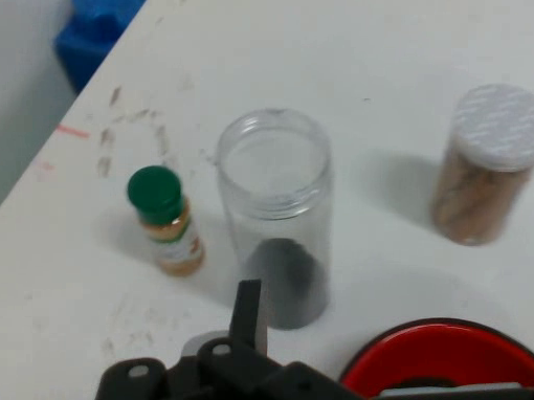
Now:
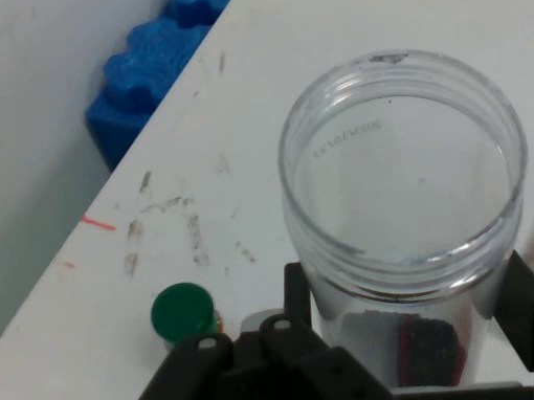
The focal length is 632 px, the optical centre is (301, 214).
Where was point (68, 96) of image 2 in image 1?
[38, 22]
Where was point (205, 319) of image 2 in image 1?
[174, 196]
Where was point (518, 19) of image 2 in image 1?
out of view
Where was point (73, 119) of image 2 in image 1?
[42, 45]
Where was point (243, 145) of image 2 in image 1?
[206, 66]
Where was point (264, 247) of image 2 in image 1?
hidden
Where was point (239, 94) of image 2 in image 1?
[202, 21]
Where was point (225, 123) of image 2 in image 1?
[189, 46]
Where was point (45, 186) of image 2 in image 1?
[16, 108]
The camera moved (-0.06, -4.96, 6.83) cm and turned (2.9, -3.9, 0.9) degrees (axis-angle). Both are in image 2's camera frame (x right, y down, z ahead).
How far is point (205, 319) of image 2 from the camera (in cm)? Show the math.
Match in image 1: (174, 196)
Lens distortion: small
Corrected for the turn = (174, 196) rotated by (-2.9, 3.9, -0.9) degrees = (218, 230)
Parallax in y = 230 - 319 = -89 px
Pixels from centre = 230 - 214 = 16 px
Depth = (focal length * move down - pixels from centre * move ahead) / parallax = (632 * (-4.96) - 16 * 6.83) / (-89) = (-3134.72 - 109.28) / (-89) = -3244 / (-89) = 36.4 cm
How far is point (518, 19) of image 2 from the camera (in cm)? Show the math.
Match in image 1: out of view, so can't triangulate
Estimated depth ≈ 62.2 cm
